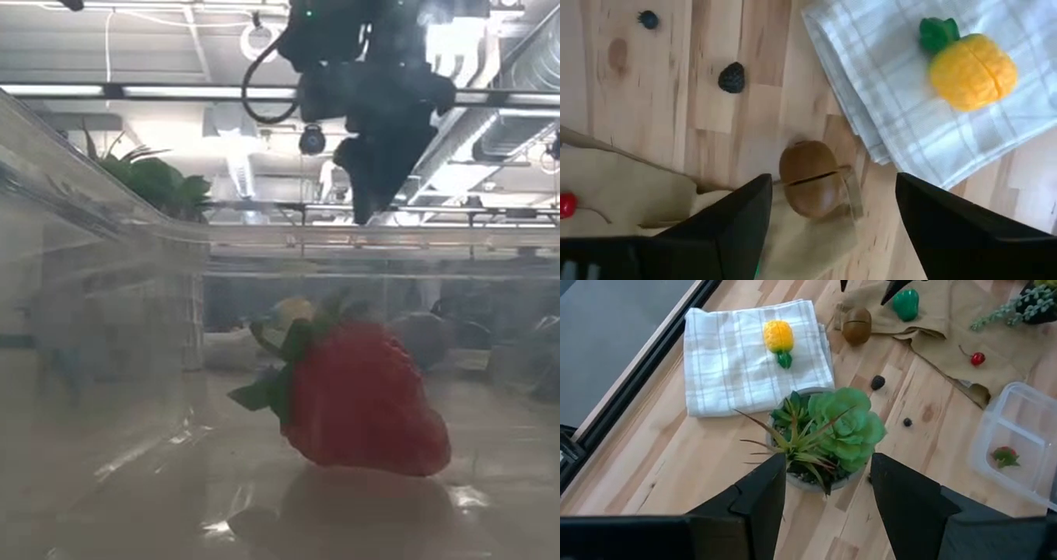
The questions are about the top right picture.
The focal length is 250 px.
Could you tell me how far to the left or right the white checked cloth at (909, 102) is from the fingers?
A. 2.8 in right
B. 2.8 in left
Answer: A
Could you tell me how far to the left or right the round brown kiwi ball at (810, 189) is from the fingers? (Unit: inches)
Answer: 0.5 in left
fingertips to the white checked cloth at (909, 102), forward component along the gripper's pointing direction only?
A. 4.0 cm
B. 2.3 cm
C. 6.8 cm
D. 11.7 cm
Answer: D
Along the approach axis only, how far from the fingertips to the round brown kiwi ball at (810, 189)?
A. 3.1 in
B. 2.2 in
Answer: A
